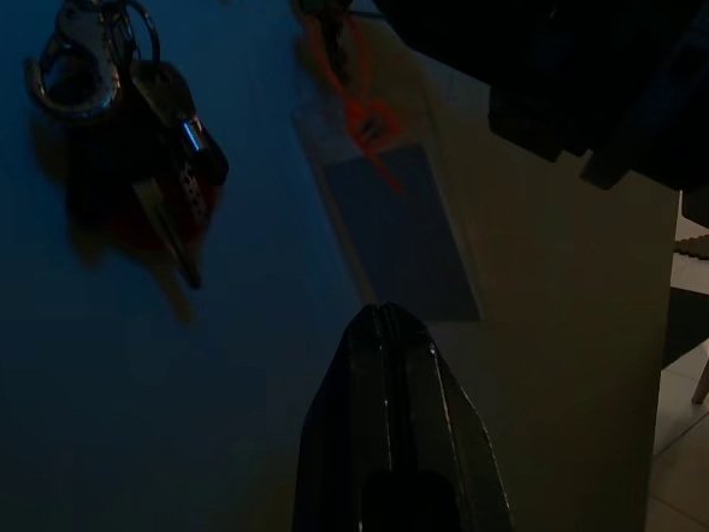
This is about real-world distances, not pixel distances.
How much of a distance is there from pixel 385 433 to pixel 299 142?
0.14m

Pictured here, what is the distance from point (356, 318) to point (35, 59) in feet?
0.40

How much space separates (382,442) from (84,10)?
139 millimetres

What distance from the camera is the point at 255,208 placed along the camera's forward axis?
7.31 inches

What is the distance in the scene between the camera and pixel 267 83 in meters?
0.18

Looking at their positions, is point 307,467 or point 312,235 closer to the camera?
point 307,467

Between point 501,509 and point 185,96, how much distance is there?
0.464 feet

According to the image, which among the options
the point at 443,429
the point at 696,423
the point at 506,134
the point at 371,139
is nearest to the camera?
the point at 443,429

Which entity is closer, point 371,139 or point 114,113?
point 114,113

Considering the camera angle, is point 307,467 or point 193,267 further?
point 193,267

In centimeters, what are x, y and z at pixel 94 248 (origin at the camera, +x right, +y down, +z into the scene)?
(-8.4, -0.6, 15.3)

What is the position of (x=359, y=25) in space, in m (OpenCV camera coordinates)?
(0.002, -0.100, 0.199)

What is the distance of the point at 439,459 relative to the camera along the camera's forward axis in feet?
0.23

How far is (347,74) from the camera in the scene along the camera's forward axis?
0.659 feet

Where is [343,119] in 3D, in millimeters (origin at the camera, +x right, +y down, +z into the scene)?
(-5, -62, 203)

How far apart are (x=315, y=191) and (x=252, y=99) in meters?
0.04

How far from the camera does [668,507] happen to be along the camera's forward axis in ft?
3.11

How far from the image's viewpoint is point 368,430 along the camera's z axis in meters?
0.07

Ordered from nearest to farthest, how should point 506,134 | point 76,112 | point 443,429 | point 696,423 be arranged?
point 443,429 → point 76,112 → point 506,134 → point 696,423

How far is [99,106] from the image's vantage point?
0.13m

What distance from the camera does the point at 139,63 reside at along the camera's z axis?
13.9 cm

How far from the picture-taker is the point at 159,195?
14.8cm
